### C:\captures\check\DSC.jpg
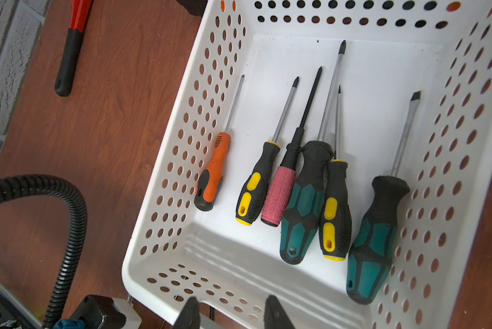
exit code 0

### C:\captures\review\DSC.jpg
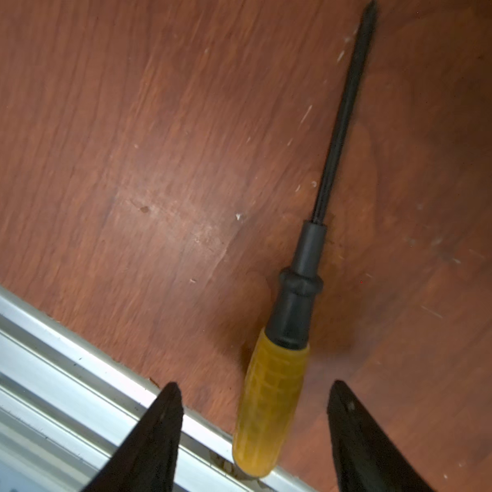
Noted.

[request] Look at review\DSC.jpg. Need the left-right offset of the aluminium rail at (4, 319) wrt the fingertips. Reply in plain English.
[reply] The TCP must translate sideways to align with the aluminium rail at (4, 319), by 11.9 centimetres to the left.
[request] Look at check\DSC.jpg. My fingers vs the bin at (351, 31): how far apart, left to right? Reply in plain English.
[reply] The lateral shift required before the jaws line up with the bin at (351, 31) is 12.1 centimetres to the right.
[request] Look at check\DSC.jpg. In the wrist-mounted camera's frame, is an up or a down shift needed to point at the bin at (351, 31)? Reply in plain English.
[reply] From the wrist cam's viewpoint, getting the tool on the bin at (351, 31) means going up.
